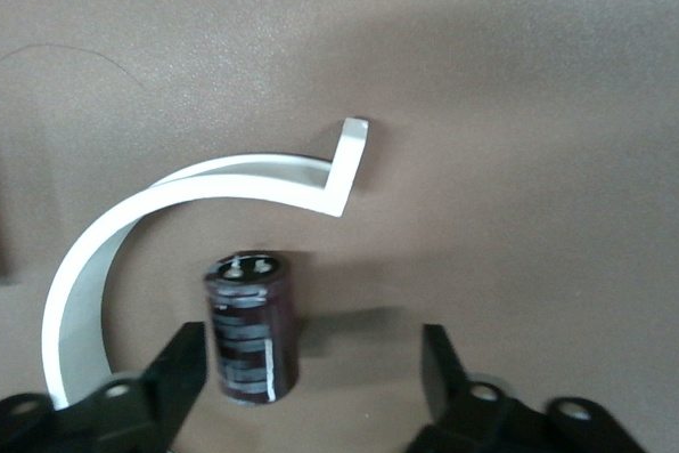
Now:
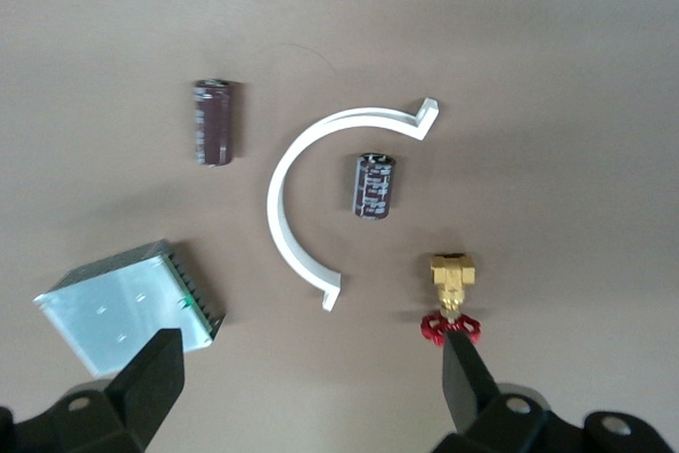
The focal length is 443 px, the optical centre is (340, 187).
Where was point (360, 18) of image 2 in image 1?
out of view
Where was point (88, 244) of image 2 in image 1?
out of view
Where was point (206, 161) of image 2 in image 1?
out of view
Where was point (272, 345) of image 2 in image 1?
out of view
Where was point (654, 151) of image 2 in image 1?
out of view
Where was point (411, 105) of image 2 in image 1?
[318, 141]
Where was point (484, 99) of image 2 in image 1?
[475, 110]
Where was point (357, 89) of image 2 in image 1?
[197, 122]
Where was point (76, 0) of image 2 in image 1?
out of view
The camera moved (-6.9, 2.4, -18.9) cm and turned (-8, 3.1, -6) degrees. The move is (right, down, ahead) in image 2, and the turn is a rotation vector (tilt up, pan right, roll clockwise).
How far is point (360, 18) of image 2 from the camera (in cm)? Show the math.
Same point in image 1: out of view, so can't triangulate
Depth: about 32.0 cm
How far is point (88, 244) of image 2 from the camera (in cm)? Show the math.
Same point in image 1: out of view, so can't triangulate
Depth: about 40.7 cm
